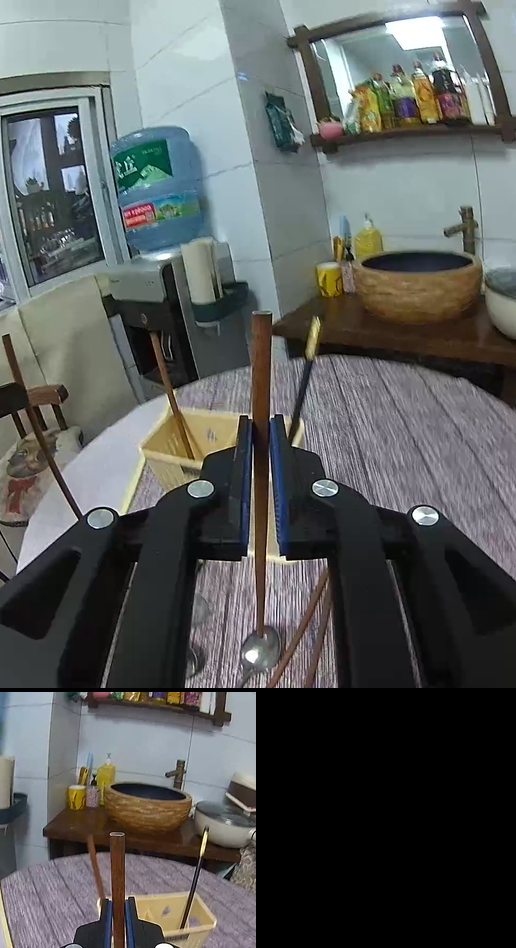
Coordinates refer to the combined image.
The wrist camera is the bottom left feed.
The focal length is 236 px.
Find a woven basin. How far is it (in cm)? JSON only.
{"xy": [147, 807], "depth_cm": 83.5}
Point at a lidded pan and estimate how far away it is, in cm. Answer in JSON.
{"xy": [226, 825], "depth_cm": 79.7}
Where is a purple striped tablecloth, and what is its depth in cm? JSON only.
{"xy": [49, 905], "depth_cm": 48.1}
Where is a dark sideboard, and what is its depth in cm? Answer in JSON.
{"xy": [156, 839], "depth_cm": 87.0}
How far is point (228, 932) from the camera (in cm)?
44.9
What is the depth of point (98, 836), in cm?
86.8
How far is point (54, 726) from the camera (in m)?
0.82
